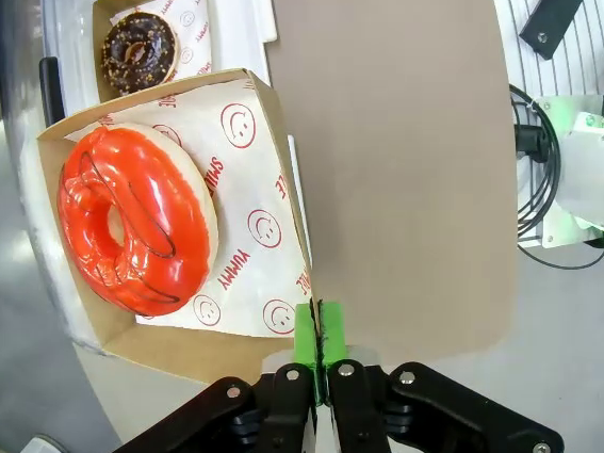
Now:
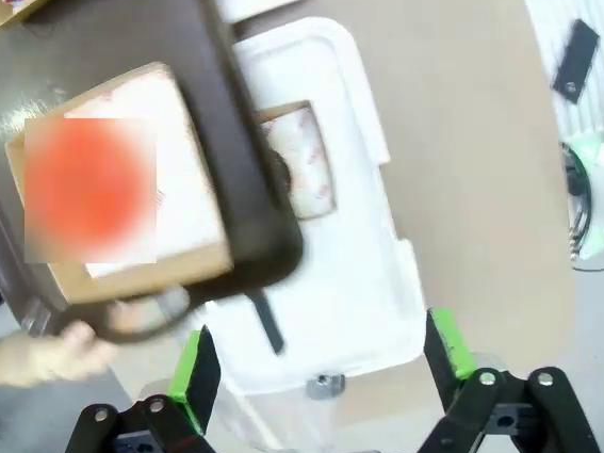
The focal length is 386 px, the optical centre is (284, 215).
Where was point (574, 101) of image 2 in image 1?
[547, 56]
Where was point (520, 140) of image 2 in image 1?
[451, 49]
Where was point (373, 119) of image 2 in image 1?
out of view
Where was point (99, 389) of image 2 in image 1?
[45, 327]
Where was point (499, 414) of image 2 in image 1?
on the gripper
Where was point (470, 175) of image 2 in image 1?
[381, 77]
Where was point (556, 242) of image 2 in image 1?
[495, 189]
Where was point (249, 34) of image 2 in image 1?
out of view
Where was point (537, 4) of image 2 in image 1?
out of view
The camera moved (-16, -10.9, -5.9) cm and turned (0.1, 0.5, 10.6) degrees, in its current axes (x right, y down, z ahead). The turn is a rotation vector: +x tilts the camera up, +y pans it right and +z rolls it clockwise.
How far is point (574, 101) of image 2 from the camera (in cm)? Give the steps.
In image 1: (547, 56)
Lens distortion: too large to triangulate
Depth ≈ 50.5 cm
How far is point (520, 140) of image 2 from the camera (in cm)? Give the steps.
In image 1: (451, 49)
Lens distortion: too large to triangulate
Depth ≈ 41.9 cm
